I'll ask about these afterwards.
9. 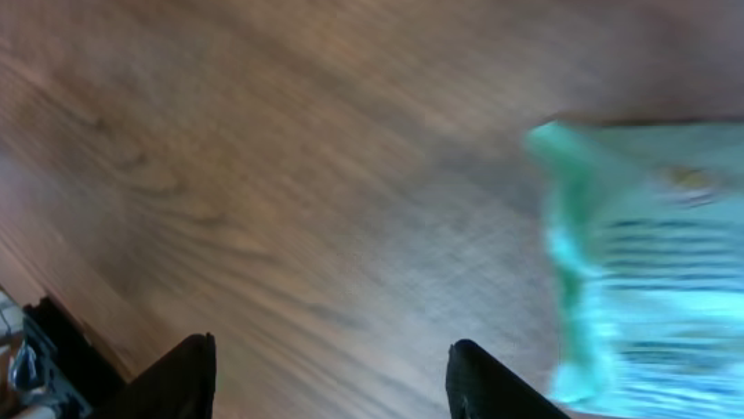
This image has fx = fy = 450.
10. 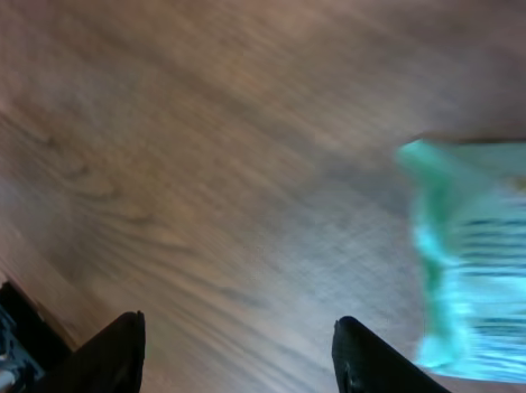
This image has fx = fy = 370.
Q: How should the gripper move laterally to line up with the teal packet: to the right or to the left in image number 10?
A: Right
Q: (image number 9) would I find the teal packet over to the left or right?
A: Right
